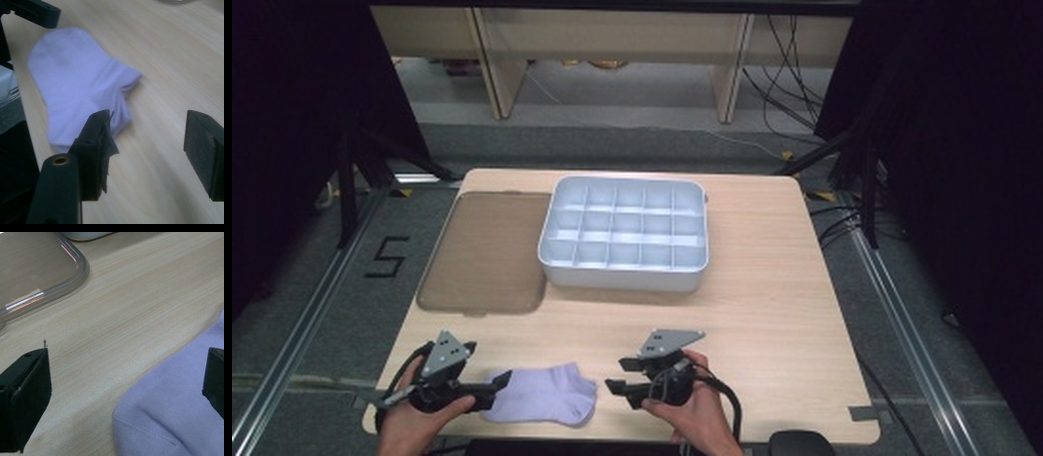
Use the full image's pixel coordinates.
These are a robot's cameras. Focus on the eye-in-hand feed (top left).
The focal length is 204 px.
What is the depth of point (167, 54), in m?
0.207
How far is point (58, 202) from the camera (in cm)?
5.2
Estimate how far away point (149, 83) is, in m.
0.190
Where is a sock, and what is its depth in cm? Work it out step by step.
Location: (81, 79)
Edge pixels: (42, 96), (136, 70)
Size in pixels = √((136 − 42)² + (96 − 70)²) = 98 px
True size ≈ 9.9 cm
Depth = focal length × true size / size in pixels = 204 × 9.9 / 98 = 20.6 cm
